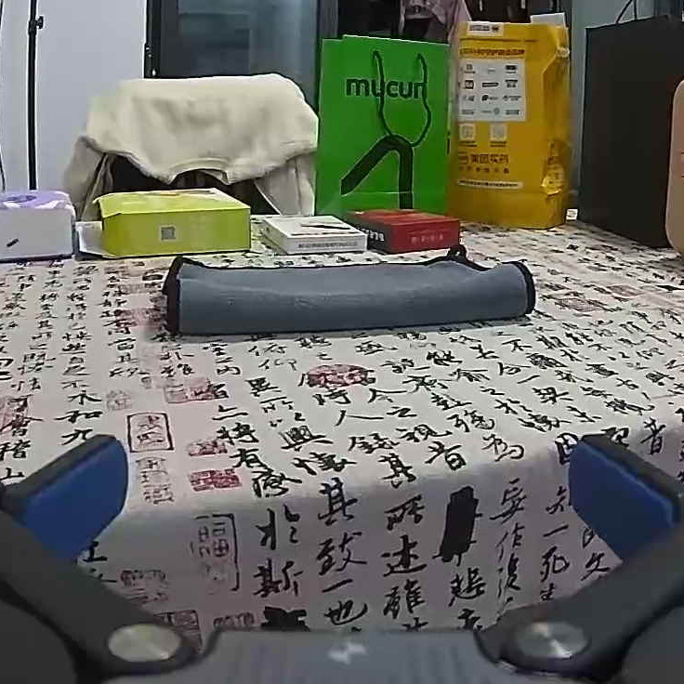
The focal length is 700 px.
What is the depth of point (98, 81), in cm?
210.1
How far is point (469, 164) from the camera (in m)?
1.029
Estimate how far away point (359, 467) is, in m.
0.318
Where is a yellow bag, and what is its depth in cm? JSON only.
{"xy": [509, 124], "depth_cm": 99.3}
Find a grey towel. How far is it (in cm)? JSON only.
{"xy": [348, 295], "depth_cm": 52.3}
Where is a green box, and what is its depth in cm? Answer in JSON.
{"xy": [175, 220], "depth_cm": 76.5}
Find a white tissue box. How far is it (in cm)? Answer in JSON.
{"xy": [32, 228], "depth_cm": 71.6}
